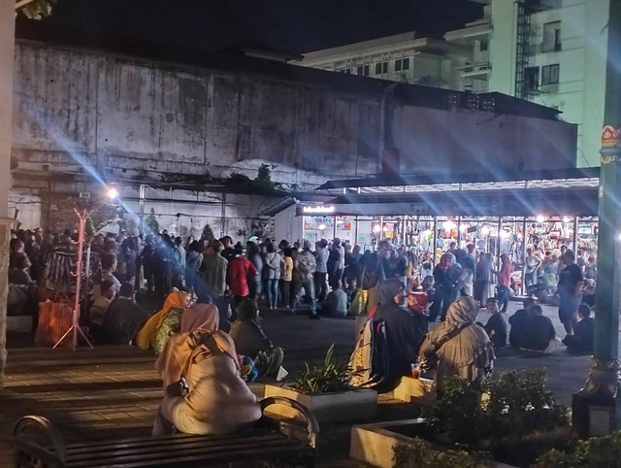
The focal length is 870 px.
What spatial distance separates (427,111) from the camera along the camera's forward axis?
127 feet

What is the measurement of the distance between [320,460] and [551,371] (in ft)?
21.9

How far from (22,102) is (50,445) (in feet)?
82.8

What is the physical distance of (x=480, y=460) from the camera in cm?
584

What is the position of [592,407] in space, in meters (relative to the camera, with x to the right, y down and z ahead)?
(2.23, 1.37, 6.86)

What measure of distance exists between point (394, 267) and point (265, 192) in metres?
10.3

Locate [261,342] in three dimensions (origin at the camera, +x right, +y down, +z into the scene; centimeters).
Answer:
(-63, 139, 1119)

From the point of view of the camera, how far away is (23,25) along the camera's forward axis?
30.3 m

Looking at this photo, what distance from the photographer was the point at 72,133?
29.7 metres

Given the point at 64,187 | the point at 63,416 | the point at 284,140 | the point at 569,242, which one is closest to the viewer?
the point at 63,416

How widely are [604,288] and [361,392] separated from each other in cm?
290

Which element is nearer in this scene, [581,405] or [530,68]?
[581,405]

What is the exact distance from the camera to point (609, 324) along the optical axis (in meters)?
7.02

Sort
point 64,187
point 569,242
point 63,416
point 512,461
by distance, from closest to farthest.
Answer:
point 512,461 < point 63,416 < point 569,242 < point 64,187

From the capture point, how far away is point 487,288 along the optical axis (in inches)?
853

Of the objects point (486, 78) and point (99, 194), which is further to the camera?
point (486, 78)

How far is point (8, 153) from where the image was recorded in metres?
9.57

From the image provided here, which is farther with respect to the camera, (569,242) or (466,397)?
(569,242)

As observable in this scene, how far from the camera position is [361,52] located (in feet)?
205

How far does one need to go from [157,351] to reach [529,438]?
686cm

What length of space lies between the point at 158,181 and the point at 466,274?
48.7 feet

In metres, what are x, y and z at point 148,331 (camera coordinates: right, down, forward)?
(-2.45, 1.48, 13.16)

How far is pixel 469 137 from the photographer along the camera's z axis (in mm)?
39844
